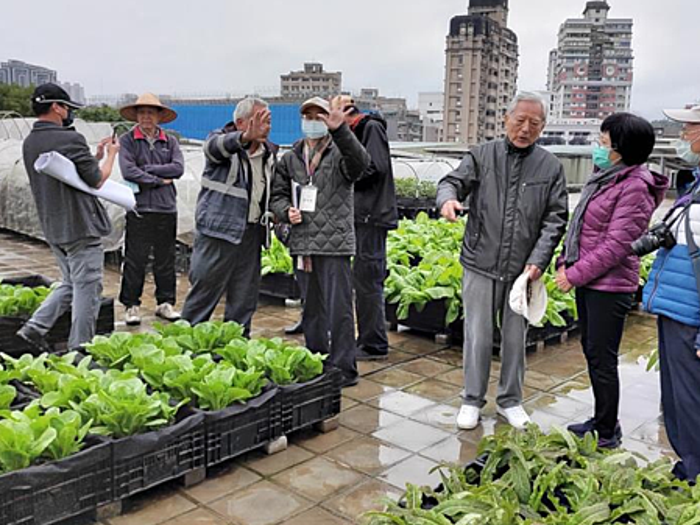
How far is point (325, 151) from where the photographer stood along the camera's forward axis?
410 cm

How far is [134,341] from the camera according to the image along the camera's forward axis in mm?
3629

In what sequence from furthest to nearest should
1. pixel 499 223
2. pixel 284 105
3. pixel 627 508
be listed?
1. pixel 284 105
2. pixel 499 223
3. pixel 627 508

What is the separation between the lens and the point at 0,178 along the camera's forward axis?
10417 mm

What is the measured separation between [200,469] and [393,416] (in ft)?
4.04

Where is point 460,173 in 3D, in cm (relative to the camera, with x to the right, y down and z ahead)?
(58, -47, 357)

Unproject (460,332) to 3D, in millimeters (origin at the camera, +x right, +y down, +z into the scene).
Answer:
(850, 537, 5230)

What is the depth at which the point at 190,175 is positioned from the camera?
846 cm

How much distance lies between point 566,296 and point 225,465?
3308mm

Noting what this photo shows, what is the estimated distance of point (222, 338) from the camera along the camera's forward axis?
388cm

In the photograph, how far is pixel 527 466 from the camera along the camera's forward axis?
7.47 feet

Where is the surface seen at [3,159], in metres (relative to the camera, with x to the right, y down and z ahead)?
(-5.35, -1.60, 10.86)

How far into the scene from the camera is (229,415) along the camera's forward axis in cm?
308

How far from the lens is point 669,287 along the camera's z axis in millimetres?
2761

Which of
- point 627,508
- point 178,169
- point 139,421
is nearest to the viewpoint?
point 627,508

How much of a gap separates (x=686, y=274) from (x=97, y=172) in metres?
3.08

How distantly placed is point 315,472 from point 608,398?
4.83 feet

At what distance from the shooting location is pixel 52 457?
262cm

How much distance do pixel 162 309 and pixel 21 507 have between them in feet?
11.2

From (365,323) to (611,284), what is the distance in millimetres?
2073

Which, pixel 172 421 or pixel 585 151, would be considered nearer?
pixel 172 421

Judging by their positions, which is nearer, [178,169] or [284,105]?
[178,169]

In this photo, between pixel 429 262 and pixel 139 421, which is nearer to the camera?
pixel 139 421
